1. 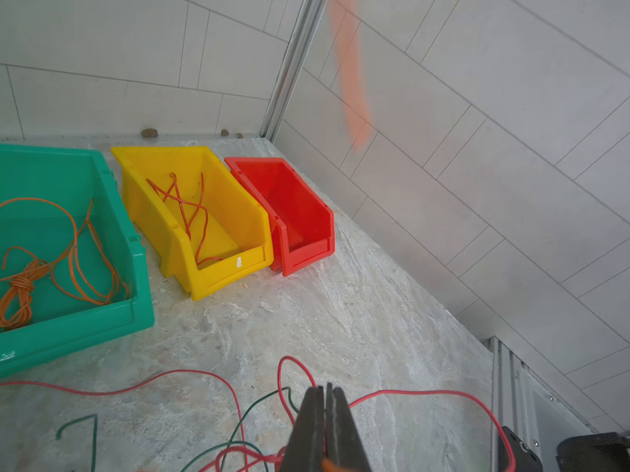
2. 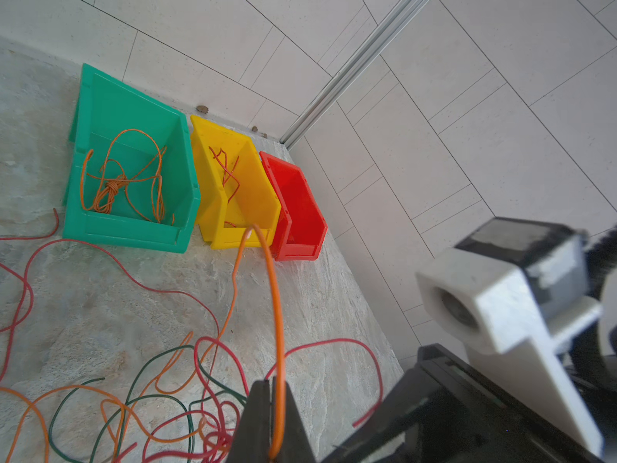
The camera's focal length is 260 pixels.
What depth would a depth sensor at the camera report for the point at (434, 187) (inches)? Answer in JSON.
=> {"answer_in": 24.2}
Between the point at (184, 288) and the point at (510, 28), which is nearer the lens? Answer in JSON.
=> {"answer": "point at (184, 288)"}
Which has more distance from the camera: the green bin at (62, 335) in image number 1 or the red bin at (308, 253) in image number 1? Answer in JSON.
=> {"answer": "red bin"}
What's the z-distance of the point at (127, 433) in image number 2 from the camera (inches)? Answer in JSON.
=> {"answer_in": 7.7}
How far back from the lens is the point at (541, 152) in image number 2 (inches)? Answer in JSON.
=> {"answer_in": 20.9}
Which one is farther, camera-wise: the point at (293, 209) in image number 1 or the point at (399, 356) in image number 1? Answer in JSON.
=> {"answer": "point at (293, 209) in image number 1"}
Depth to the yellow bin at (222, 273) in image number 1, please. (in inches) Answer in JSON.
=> {"answer_in": 12.0}
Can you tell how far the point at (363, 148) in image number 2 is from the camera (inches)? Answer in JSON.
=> {"answer_in": 27.1}
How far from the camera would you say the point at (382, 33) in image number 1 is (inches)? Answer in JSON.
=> {"answer_in": 20.0}
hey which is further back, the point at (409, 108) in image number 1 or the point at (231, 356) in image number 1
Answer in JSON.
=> {"answer": "point at (409, 108) in image number 1"}
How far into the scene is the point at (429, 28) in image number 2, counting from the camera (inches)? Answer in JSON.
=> {"answer_in": 23.7}
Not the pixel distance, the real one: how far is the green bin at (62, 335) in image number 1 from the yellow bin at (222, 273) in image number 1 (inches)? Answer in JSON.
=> {"answer_in": 5.3}
